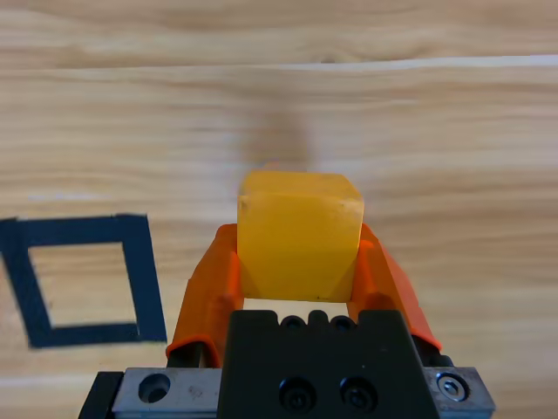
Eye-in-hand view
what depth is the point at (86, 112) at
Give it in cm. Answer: 19.6 centimetres
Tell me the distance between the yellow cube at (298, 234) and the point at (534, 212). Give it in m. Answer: 0.202 metres
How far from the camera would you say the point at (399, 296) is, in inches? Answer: 3.9 inches
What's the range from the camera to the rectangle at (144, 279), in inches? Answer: 9.3 inches
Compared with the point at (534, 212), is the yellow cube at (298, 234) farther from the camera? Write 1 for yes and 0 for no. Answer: 0
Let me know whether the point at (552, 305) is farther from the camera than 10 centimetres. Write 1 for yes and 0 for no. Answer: 1
